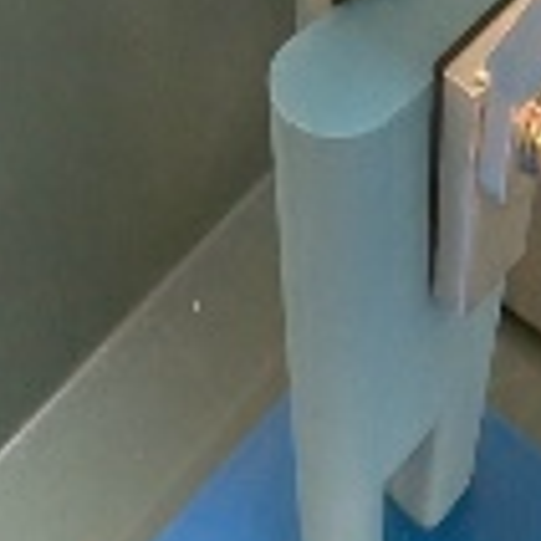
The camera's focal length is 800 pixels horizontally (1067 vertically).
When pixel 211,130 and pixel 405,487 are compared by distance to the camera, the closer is pixel 405,487.
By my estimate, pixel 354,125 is 111 mm from the camera.
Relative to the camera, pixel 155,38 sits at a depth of 313 mm.
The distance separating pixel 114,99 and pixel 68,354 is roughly 74 mm.
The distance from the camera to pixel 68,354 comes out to 316 mm.
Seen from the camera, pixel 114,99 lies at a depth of 307 mm.
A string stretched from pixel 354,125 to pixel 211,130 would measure 235 mm.
